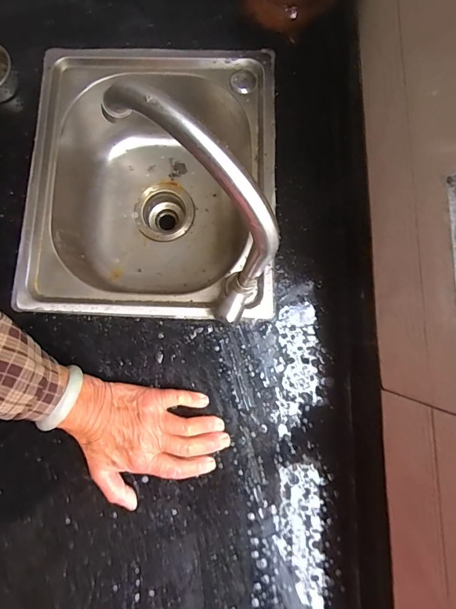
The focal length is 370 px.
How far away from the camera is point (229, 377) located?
0.477 m

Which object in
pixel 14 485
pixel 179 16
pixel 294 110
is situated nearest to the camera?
pixel 14 485

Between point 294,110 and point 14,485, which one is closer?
point 14,485

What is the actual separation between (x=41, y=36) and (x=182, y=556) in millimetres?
843

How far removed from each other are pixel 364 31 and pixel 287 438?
528 millimetres

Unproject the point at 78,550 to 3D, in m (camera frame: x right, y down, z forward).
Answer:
(-0.172, 0.273, 0.454)

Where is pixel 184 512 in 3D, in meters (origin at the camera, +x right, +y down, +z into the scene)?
(-0.054, 0.232, 0.464)

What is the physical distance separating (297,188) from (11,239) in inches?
15.26

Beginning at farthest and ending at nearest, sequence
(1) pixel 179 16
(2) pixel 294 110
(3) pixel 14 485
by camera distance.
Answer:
(1) pixel 179 16 > (2) pixel 294 110 > (3) pixel 14 485

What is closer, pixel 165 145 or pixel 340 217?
pixel 340 217

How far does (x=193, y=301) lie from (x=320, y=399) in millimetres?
192

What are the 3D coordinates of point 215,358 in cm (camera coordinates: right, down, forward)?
(-1.8, 6.2, 47.6)

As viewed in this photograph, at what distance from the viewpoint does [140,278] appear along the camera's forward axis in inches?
25.76

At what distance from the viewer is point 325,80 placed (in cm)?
48.6

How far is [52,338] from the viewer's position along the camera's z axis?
0.468m

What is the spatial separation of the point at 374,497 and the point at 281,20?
608 mm

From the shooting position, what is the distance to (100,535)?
45.5 cm

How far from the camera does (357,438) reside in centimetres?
47.8

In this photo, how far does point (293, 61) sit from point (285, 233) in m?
0.254

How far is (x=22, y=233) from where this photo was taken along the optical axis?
18.32 inches

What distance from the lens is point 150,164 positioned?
669 mm

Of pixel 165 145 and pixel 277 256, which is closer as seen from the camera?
pixel 277 256

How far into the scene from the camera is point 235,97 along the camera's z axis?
529mm
